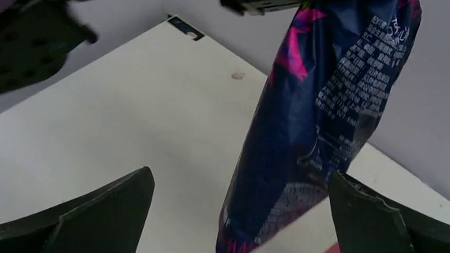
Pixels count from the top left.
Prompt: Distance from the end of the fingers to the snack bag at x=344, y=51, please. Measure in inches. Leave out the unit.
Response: 3.7

